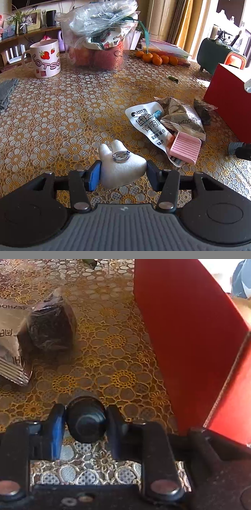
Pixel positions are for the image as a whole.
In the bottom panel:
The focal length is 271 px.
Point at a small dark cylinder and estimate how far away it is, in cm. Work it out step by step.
Pixel: (86, 420)
Endpoints: (83, 397), (89, 443)
Span in pixels = sqrt((89 - 83)^2 + (443 - 397)^2) = 46 px
True span ≈ 2.2 cm
Depth = focal length * true span / span in pixels = 271 * 2.2 / 46 = 13.0 cm
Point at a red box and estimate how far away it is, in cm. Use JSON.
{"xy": [194, 317], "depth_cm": 14.6}
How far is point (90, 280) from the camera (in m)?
0.347
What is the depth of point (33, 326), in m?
0.227
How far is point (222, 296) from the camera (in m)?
0.110
